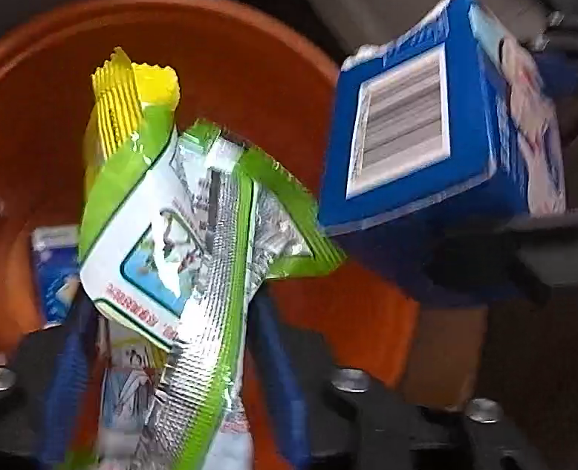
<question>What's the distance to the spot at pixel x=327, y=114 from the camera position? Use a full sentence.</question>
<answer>The camera's distance to the spot at pixel x=327, y=114 comes out to 229 mm.</answer>
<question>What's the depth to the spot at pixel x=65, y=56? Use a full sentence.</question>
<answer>In this image, the depth of the spot at pixel x=65, y=56 is roughly 174 mm.</answer>
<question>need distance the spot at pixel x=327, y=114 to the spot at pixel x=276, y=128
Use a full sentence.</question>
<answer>The straight-line distance between the spot at pixel x=327, y=114 and the spot at pixel x=276, y=128 is 37 mm.</answer>
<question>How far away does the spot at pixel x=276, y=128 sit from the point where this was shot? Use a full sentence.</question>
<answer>From the viewpoint of this photo, the spot at pixel x=276, y=128 is 254 mm away.</answer>
